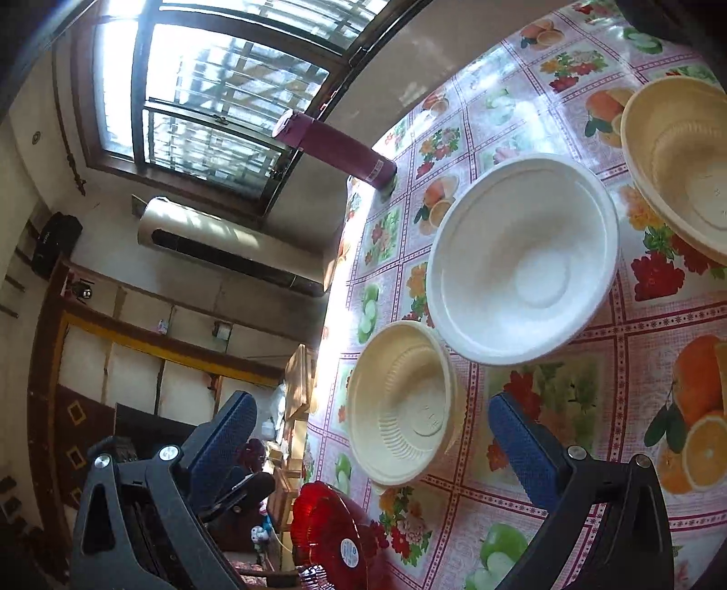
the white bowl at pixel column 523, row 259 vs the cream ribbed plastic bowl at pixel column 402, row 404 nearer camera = white bowl
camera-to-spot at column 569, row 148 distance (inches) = 6
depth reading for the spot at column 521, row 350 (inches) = 5
